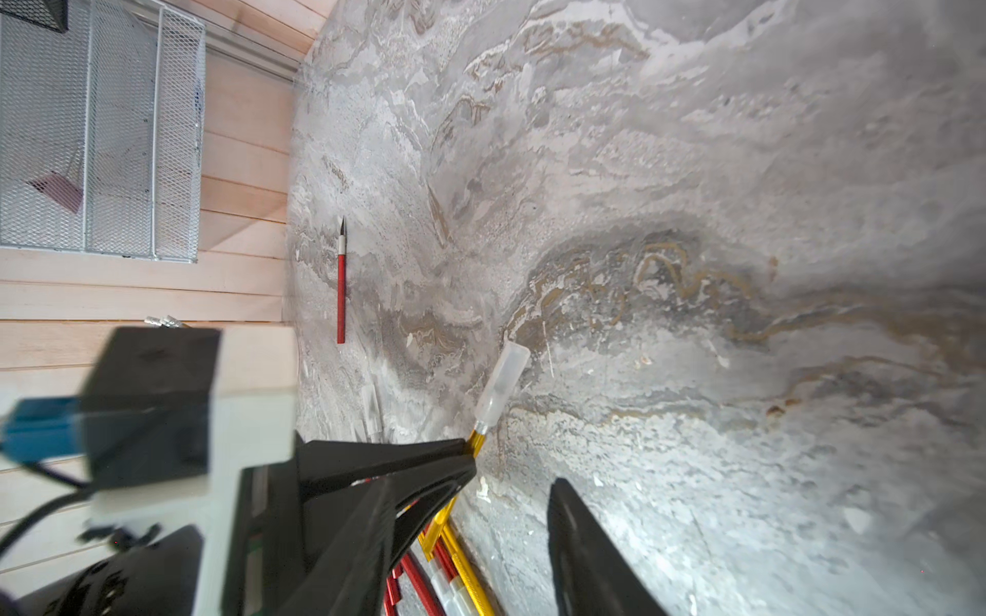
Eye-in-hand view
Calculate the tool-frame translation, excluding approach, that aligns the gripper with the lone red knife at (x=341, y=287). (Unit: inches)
Shift 6.2 inches to the left and 3.0 inches down.
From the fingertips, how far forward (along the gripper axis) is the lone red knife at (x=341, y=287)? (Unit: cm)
Around 30.3 centimeters forward.
